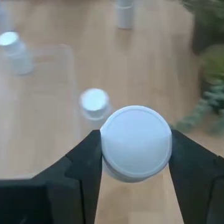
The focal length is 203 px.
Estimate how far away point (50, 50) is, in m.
0.424
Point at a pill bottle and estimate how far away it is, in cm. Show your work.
Pixel: (136, 143)
Endpoints: (133, 106), (140, 181)
Size in pixels = √((140 − 133)² + (181 − 106)²) = 75 px
True size ≈ 3.6 cm
Distance from the camera = focal length × true size ÷ size in pixels = 203 × 3.6 ÷ 75 = 9.7 cm
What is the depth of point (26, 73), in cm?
38.7
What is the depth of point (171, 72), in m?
0.375
